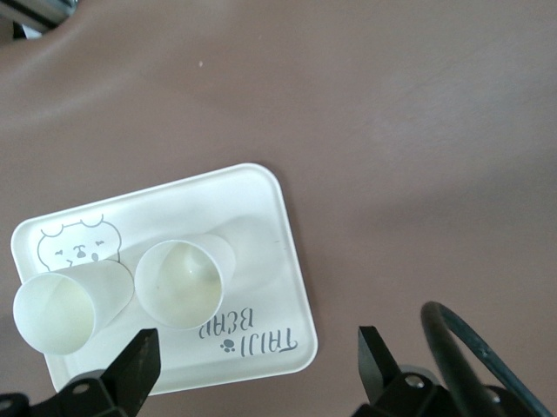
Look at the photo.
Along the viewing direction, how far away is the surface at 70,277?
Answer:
0.286 m.
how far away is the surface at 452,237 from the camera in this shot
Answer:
0.327 m.
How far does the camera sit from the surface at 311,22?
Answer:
0.321 m.
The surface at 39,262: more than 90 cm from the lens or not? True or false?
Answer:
False.
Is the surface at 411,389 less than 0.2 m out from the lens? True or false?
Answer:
True.
